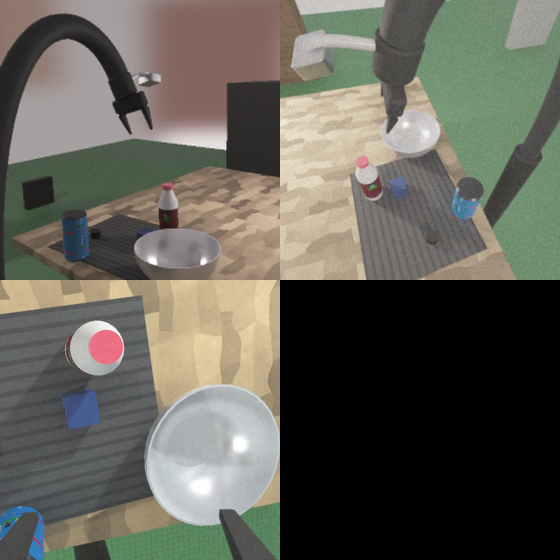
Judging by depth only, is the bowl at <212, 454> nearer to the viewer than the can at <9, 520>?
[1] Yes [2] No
[2] No
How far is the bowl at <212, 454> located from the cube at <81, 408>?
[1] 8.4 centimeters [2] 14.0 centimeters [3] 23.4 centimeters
[3] 23.4 centimeters
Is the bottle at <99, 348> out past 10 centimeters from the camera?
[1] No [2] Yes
[2] Yes
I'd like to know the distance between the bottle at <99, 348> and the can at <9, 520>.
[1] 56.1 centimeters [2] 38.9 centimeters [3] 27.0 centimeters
[3] 27.0 centimeters
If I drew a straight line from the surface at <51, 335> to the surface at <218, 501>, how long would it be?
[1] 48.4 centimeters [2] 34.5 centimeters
[2] 34.5 centimeters
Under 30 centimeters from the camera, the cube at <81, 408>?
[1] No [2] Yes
[1] No
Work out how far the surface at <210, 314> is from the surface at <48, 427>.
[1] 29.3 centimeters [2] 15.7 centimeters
[1] 29.3 centimeters
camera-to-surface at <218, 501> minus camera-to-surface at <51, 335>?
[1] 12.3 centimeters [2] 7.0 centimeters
[2] 7.0 centimeters
